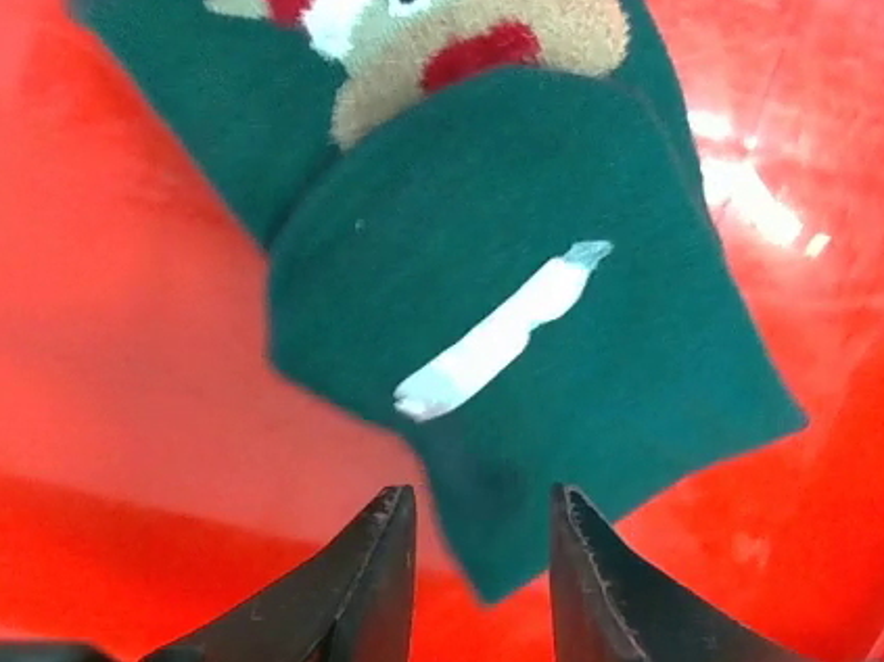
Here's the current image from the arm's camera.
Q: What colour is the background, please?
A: The background is bright red.
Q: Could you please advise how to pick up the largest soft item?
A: Pinch a fold of the fabric gently and lift slowly so that the item resting on top doesn't slide off unexpectedly.
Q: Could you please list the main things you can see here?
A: Folded sock-like fabric, a slim white item, a shiny surface, gripper fingers
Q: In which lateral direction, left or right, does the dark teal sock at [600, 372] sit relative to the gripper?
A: Right.
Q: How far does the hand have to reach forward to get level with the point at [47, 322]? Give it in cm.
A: It's 4.8 centimetres.
